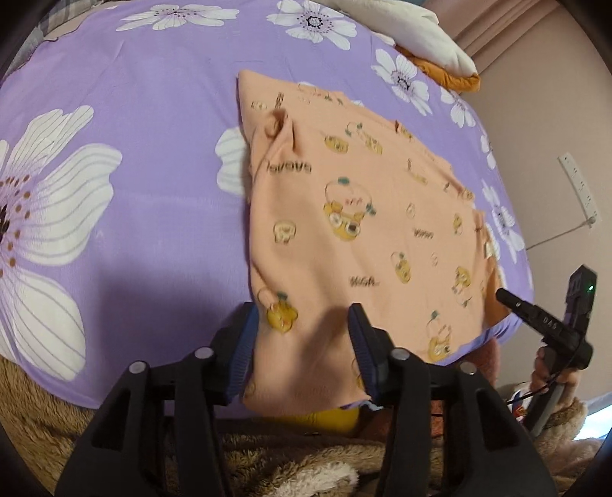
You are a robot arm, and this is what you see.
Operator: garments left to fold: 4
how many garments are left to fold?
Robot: there are 4 garments left to fold.
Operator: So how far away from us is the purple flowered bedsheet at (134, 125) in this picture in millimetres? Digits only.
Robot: 121
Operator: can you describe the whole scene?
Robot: a peach piece of fabric printed with little cartoon characters is spread over a bed with a purple sheet and big white flowers. black gripper fingers reach in from the bottom, and a hand on the right holds another black device. there's some bedding at the top and a plain wall with a white strip on the right.
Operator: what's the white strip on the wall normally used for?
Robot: it looks like a power strip, which is used for plugging in electrical devices.
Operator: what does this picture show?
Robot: a peach cloth item with a cartoon print lies on a purple flowered bedsheet, with black gripper jaws in front of it.
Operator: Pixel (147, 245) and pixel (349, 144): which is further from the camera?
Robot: pixel (349, 144)
